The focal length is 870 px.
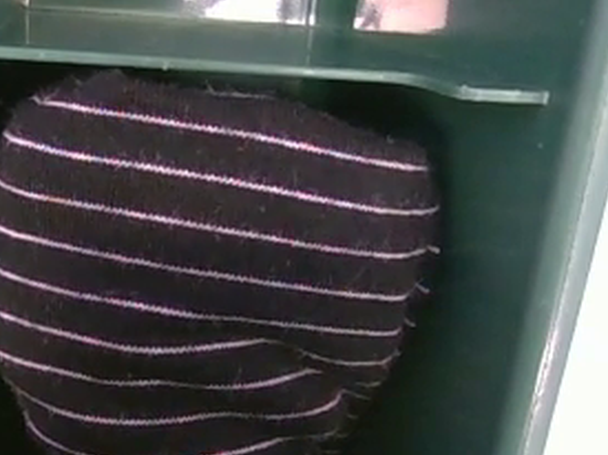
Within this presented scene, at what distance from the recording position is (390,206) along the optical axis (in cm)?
11.1

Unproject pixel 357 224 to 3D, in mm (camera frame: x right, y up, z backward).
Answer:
(6, 0, -108)

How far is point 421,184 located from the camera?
0.115 m

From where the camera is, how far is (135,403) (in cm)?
10.4

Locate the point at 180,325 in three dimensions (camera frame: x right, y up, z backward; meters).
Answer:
(-0.015, -0.012, -0.103)

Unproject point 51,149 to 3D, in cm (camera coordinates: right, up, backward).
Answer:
(-2.9, 0.9, -9.9)

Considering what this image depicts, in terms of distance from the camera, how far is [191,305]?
0.338 ft

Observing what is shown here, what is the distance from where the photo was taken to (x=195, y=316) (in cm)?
10.4

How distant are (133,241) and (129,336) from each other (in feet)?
0.038

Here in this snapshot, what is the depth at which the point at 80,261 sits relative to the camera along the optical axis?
0.100m

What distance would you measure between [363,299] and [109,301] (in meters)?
0.032

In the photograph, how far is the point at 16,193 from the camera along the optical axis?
0.325 feet

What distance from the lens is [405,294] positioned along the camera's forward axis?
113mm

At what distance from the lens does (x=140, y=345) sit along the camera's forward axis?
0.336ft
